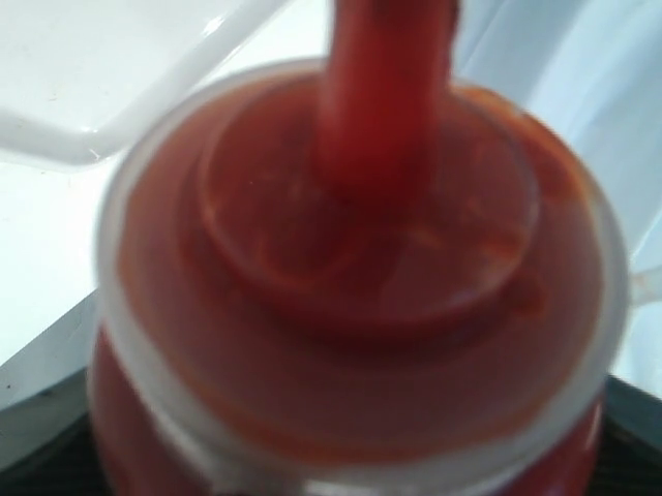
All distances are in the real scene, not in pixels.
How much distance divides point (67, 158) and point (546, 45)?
693 millimetres

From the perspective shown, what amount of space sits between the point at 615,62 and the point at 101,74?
0.771m

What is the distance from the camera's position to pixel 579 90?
0.753 meters

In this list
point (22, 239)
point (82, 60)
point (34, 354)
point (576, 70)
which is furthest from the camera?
point (576, 70)

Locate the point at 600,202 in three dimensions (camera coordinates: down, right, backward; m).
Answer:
(-0.038, 0.399, -0.759)

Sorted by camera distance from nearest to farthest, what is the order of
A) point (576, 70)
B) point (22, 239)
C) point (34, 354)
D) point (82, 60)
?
point (82, 60)
point (22, 239)
point (34, 354)
point (576, 70)

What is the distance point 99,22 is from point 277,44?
13.7 cm

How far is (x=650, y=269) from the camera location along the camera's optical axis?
76.8 centimetres

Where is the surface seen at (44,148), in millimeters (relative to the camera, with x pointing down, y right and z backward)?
(-36, -130, -234)

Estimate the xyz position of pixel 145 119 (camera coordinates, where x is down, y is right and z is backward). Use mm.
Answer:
(-58, -99, -274)

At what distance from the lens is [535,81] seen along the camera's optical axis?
29.33 inches

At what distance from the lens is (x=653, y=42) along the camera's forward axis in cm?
77.0

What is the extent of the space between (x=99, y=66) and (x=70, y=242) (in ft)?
0.547

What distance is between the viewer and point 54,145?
23.7 cm

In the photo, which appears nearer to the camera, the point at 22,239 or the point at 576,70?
the point at 22,239

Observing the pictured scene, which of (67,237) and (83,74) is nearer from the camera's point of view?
(83,74)

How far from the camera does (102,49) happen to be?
0.207 meters

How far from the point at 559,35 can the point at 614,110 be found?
139 millimetres

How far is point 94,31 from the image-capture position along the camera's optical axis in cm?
19.6

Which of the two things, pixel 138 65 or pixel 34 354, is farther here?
pixel 34 354

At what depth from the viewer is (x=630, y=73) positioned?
30.07 inches

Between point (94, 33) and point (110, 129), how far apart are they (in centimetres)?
7.1

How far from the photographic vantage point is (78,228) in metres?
0.332
